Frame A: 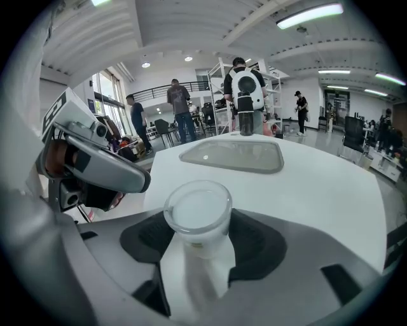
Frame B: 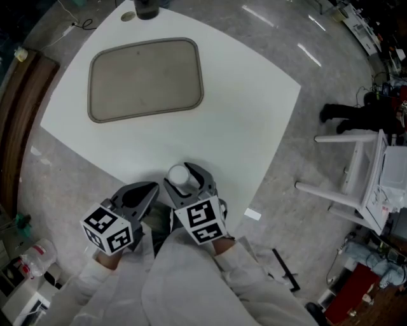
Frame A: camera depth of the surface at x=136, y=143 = 240 centimetres
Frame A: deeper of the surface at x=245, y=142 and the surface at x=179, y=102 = The surface at x=179, y=102
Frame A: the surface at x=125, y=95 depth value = 444 centimetres
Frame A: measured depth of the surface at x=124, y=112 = 465 centimetres
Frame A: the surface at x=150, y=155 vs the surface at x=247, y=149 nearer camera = The surface at x=247, y=149
